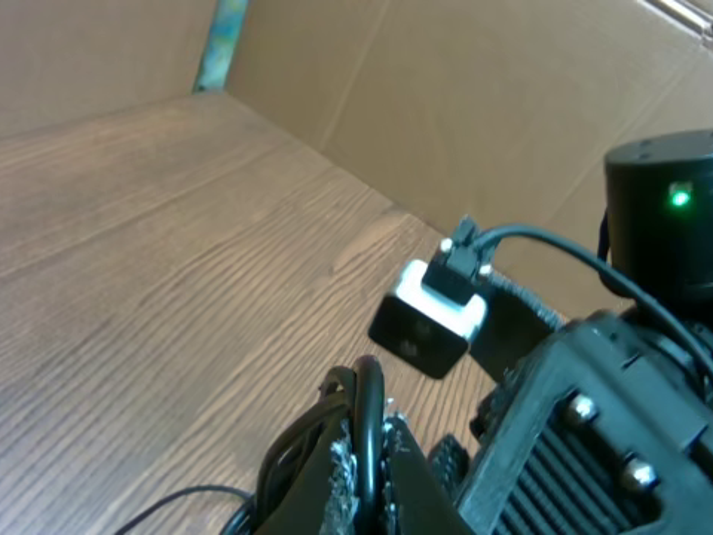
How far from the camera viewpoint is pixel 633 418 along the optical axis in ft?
0.43

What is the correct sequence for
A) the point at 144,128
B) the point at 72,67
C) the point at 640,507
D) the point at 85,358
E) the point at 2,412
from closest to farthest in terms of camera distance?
the point at 640,507
the point at 2,412
the point at 85,358
the point at 72,67
the point at 144,128

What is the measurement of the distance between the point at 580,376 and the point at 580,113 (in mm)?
630

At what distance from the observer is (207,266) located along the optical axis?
21.45 inches

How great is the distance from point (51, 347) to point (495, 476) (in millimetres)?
404

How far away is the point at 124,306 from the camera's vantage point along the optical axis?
18.26 inches

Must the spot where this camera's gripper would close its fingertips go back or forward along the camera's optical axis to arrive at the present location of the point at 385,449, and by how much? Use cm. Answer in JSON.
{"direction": "back", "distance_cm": 1.8}

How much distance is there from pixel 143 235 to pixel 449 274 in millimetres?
442

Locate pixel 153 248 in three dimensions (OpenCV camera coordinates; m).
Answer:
(-0.218, -0.020, 0.532)

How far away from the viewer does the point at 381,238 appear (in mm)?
738

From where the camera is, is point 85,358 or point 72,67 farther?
point 72,67

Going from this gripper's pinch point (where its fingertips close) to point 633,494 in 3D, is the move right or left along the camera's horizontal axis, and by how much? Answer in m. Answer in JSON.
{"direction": "right", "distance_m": 0.071}

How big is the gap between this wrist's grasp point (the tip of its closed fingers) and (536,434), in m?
0.06

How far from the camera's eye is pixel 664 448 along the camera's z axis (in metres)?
0.13

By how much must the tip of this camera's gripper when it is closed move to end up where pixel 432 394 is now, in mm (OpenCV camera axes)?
(85, 111, 451)

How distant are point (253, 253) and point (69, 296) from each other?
0.20m

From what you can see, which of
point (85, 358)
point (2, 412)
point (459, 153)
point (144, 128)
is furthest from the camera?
point (459, 153)

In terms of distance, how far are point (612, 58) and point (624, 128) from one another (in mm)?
94

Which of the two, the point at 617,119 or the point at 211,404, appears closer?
the point at 211,404

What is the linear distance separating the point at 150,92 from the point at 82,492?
1.903 ft

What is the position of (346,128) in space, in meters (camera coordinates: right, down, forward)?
(-0.015, -0.233, 0.812)

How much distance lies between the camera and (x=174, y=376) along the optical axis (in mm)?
433

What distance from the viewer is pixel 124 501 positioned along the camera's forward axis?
348 mm

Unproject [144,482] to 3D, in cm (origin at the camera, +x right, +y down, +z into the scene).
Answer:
(-15.6, 15.9, 36.2)

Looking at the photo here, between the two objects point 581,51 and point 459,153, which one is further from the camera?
point 459,153

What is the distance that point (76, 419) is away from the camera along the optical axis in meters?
0.37

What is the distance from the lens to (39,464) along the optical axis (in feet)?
1.13
